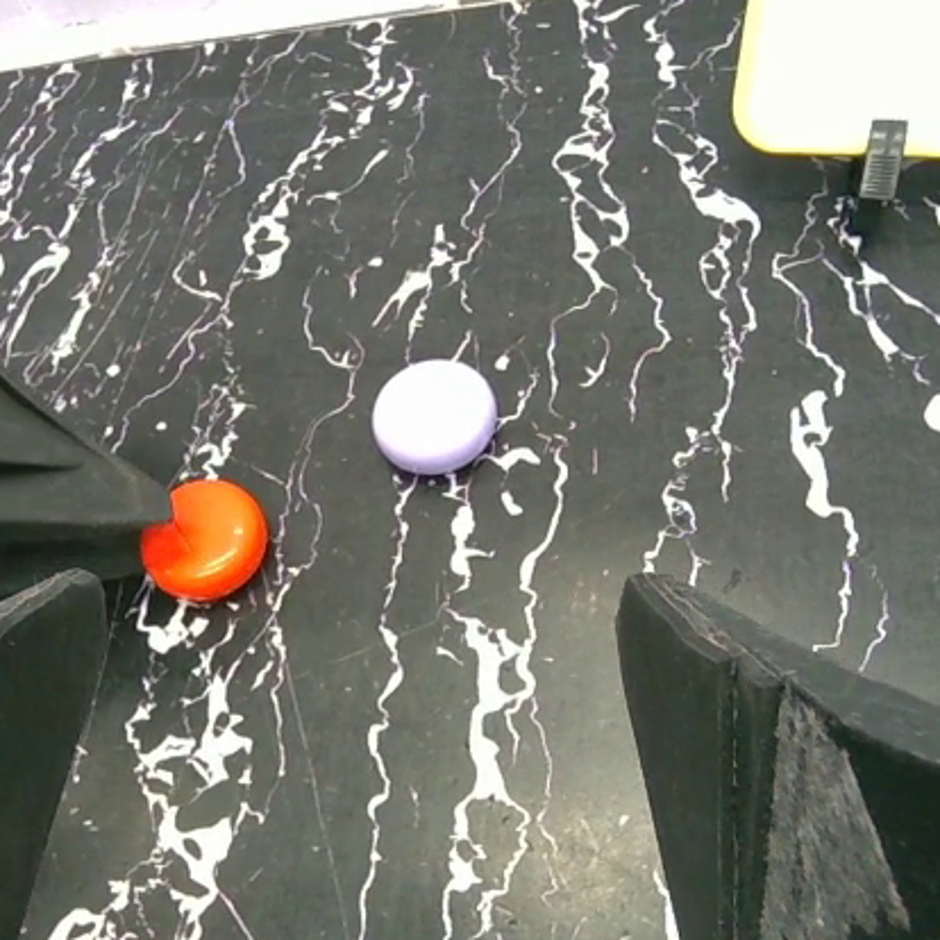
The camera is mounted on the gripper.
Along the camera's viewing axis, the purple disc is 13.5 inches out.
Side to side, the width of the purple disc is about 1.9 inches.
